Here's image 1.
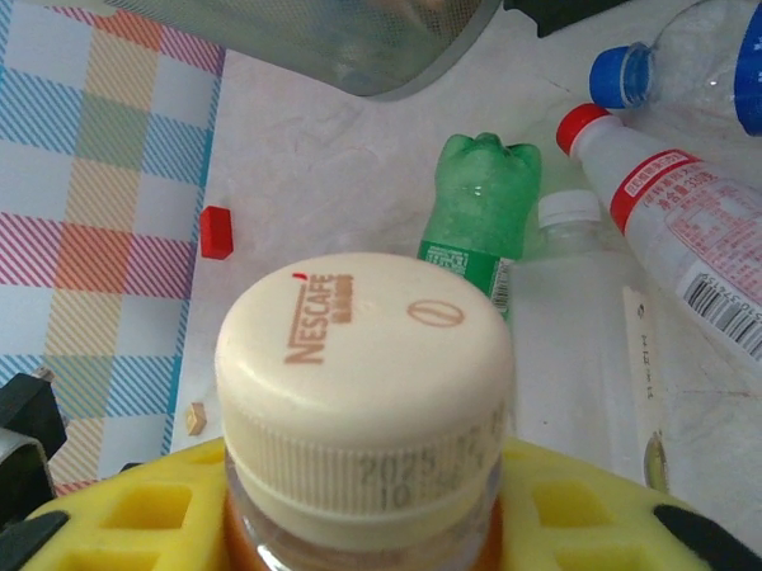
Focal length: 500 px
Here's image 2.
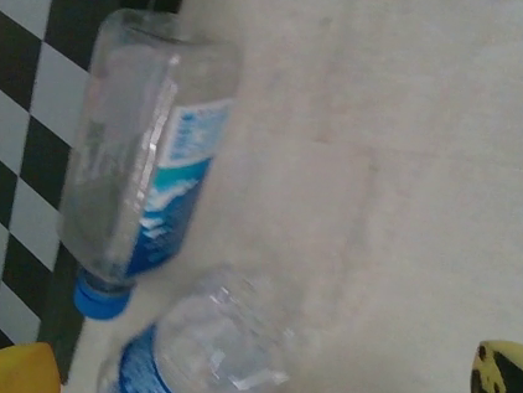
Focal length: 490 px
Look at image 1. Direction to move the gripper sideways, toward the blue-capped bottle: right.
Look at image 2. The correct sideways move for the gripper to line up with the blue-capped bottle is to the left.
